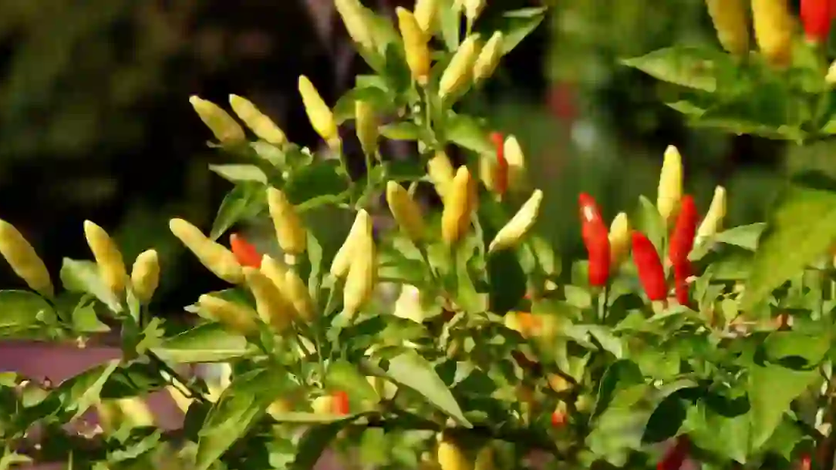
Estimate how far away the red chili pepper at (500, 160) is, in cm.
144.0
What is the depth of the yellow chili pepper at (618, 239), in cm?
140.0
